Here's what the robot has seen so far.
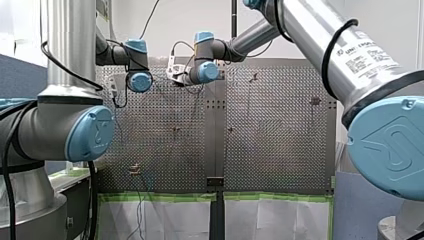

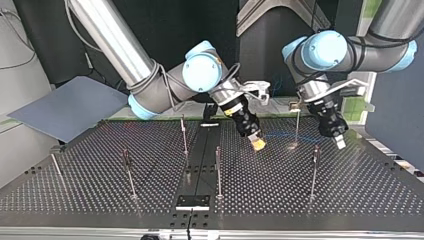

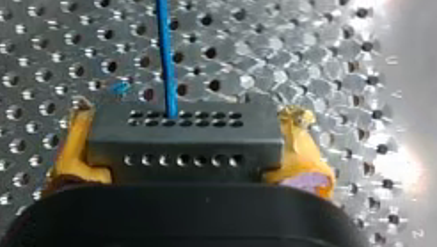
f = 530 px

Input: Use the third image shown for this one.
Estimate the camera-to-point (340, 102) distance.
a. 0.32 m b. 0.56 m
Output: a
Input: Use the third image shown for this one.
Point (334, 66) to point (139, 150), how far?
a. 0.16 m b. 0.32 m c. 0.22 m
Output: c
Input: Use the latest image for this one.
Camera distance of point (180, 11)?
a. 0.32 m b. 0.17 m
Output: a
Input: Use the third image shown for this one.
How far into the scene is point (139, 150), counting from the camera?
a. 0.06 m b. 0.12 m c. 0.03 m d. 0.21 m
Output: b
